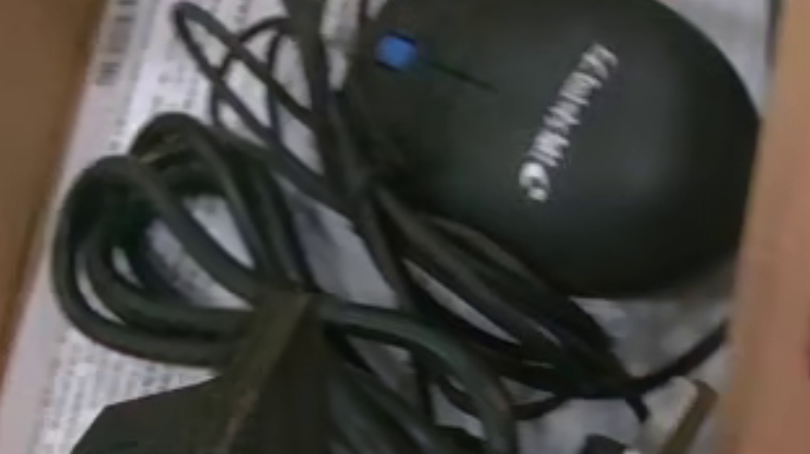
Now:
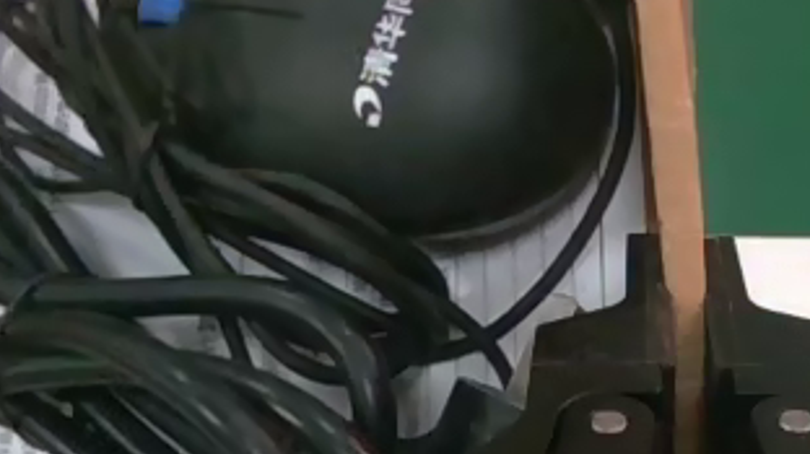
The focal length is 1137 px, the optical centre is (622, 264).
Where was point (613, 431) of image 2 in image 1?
on the gripper
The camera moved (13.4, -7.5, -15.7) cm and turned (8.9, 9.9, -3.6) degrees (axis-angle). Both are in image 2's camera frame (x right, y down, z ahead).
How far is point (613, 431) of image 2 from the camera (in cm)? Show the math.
In image 1: it moves with the camera, so can't triangulate
Depth by eye ≈ 11.3 cm
